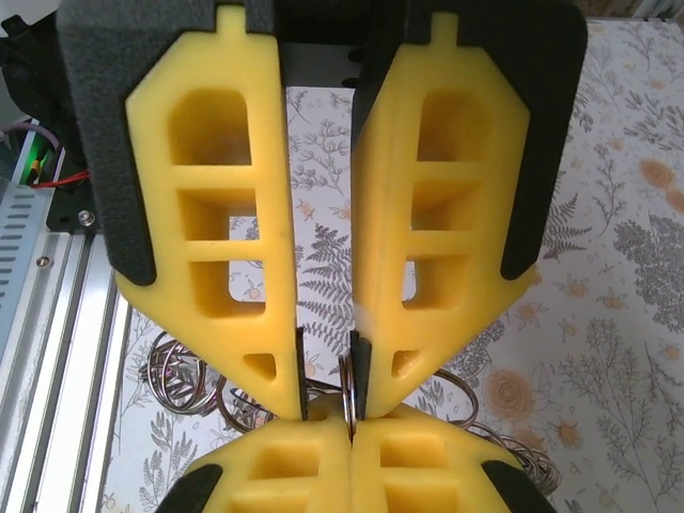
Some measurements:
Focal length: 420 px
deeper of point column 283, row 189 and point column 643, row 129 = point column 643, row 129
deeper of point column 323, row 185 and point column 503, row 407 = point column 323, row 185
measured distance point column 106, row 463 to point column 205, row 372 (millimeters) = 90
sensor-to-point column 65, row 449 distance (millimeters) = 298
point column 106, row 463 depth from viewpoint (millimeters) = 296
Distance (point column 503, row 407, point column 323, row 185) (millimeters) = 260
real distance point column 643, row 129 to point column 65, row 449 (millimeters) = 666
